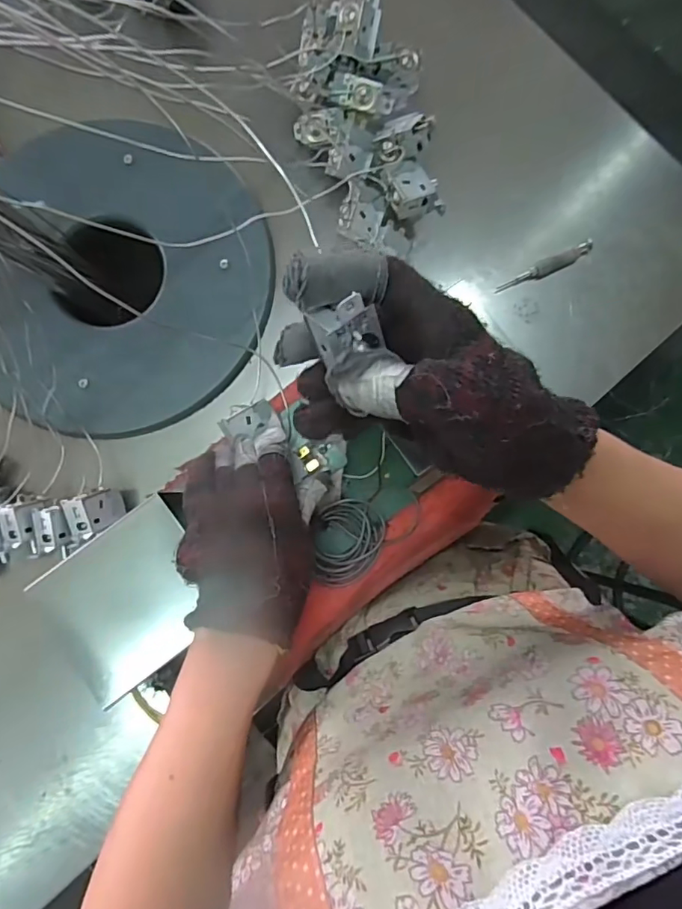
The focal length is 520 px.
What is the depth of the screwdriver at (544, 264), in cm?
51.0
